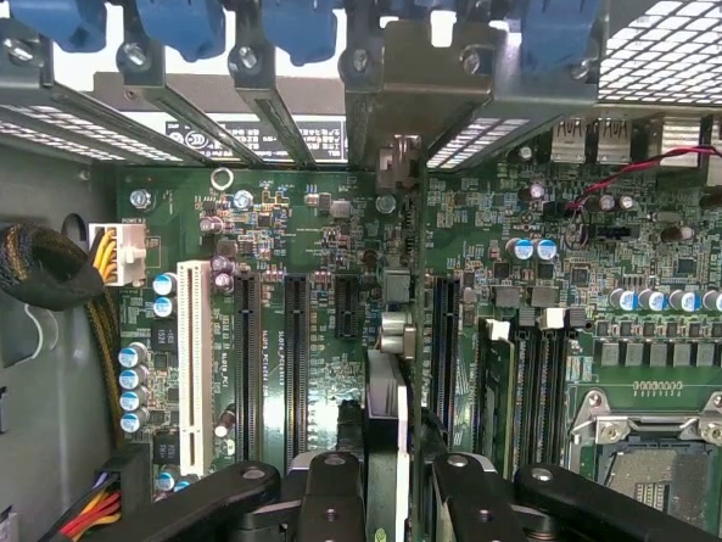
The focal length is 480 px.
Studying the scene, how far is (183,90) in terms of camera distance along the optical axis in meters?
0.095

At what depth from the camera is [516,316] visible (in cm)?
18.8

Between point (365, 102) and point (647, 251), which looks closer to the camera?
point (365, 102)

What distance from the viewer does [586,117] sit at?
175 millimetres

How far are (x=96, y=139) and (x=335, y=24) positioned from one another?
0.309 feet

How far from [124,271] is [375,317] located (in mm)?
99

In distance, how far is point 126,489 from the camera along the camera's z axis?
0.184 metres

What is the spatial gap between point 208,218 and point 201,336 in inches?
1.88

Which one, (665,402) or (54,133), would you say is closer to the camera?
(54,133)

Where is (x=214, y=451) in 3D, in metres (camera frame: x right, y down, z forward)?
(-0.062, 0.076, 0.201)

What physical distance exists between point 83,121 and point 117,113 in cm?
1.1

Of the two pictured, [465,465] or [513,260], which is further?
[513,260]

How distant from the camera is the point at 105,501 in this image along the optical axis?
0.176 meters

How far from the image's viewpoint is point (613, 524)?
0.088m

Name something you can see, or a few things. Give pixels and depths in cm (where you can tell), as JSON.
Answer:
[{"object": "gpu", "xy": [387, 391]}, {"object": "green motherboard", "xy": [318, 233], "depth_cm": 19.8}, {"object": "processor socket", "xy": [656, 463], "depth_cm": 20.7}]

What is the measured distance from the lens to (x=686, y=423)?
20.5 cm

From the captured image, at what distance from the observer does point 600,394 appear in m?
0.205

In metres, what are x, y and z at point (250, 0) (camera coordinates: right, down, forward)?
(-0.019, -0.046, 0.082)
